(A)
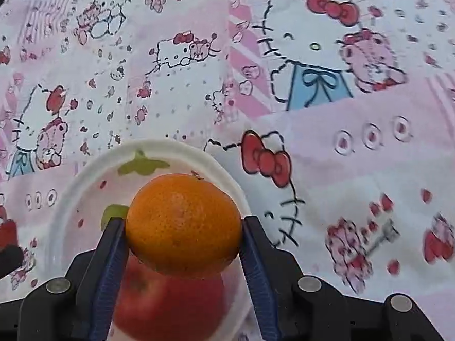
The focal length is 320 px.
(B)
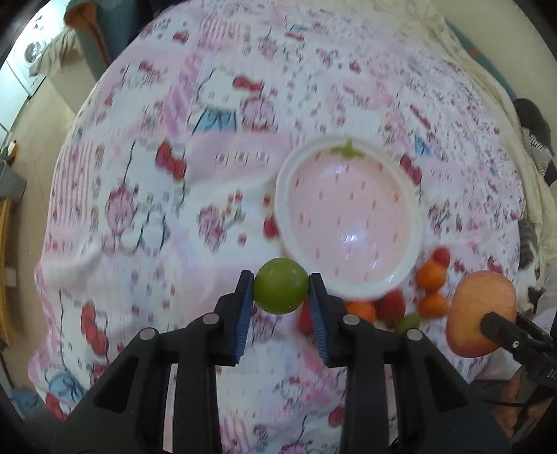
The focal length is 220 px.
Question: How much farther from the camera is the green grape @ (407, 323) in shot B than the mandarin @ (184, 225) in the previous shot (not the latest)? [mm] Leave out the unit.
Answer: 95

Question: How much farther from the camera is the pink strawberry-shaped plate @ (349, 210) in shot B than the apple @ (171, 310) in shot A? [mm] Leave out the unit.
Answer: 84

